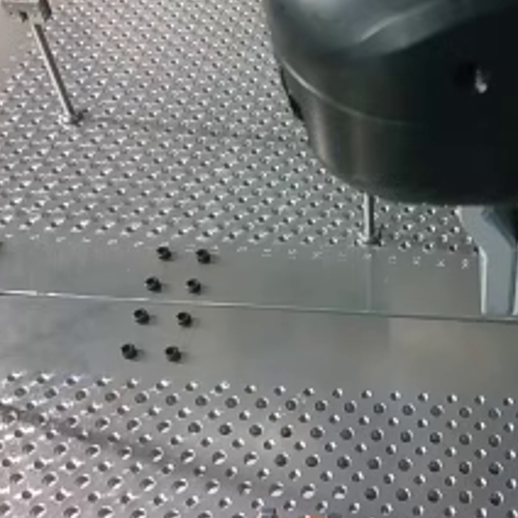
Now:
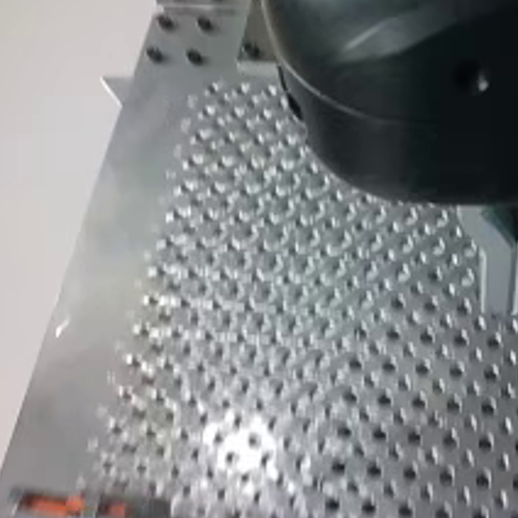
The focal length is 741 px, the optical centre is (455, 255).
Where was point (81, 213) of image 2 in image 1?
out of view
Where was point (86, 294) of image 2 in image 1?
out of view
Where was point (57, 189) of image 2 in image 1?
out of view
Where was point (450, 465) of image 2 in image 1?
out of view
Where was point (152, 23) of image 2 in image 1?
out of view
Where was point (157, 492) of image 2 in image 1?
out of view
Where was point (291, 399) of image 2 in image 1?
out of view
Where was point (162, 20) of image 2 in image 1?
out of view
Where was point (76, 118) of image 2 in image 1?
out of view
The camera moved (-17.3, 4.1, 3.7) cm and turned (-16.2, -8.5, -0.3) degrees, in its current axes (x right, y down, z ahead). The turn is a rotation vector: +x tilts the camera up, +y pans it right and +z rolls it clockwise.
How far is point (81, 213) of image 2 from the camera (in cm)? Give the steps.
Same point in image 1: out of view, so can't triangulate
Depth ≈ 50.0 cm
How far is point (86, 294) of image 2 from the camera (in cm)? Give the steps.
Same point in image 1: out of view, so can't triangulate
Depth ≈ 46.4 cm
